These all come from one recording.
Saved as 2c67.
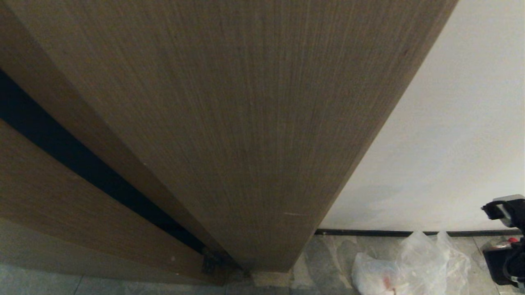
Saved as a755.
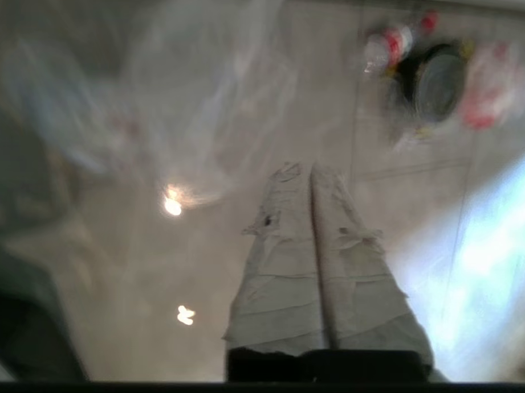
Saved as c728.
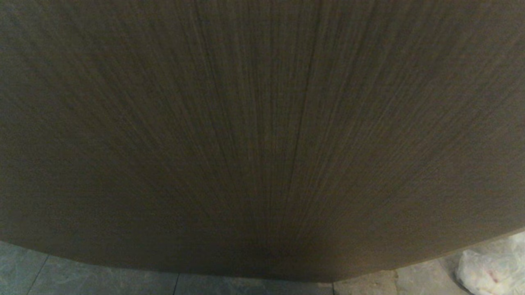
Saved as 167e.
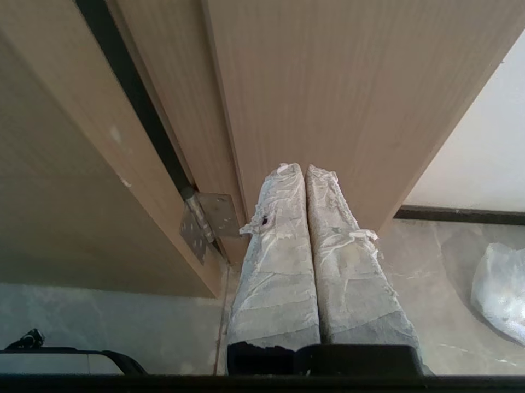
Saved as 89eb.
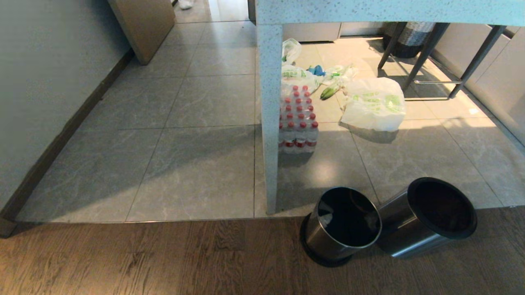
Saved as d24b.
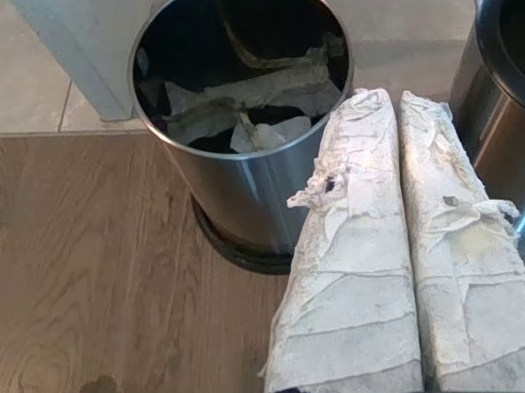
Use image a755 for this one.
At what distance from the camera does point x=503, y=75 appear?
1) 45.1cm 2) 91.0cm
2) 91.0cm

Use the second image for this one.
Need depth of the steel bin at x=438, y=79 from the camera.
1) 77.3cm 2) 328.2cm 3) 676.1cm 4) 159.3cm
1) 77.3cm

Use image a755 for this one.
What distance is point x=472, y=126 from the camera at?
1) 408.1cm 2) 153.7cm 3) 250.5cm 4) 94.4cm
4) 94.4cm

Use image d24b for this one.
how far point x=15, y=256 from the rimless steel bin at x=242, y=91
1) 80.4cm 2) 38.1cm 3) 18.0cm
2) 38.1cm

